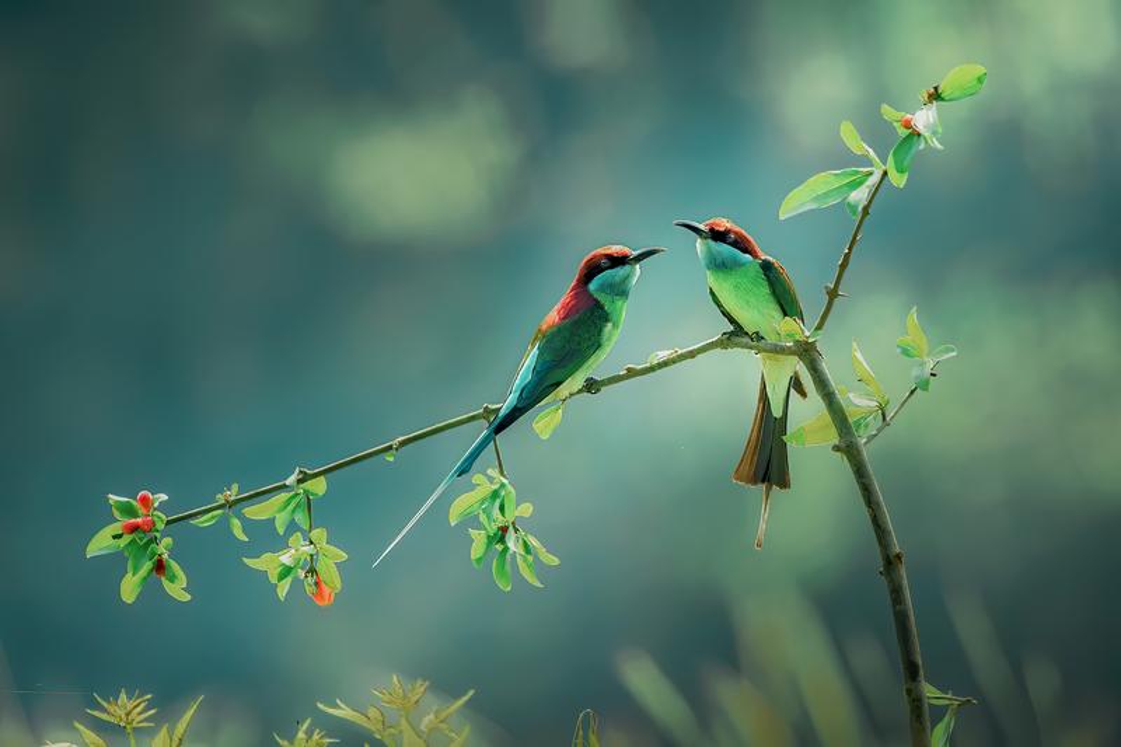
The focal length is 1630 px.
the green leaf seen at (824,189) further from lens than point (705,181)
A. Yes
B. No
B
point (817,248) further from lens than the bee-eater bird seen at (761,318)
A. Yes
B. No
A
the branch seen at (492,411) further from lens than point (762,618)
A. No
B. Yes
A
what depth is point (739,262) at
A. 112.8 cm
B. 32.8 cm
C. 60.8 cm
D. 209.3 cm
A
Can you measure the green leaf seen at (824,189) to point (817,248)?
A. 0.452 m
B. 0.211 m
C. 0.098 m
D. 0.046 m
A
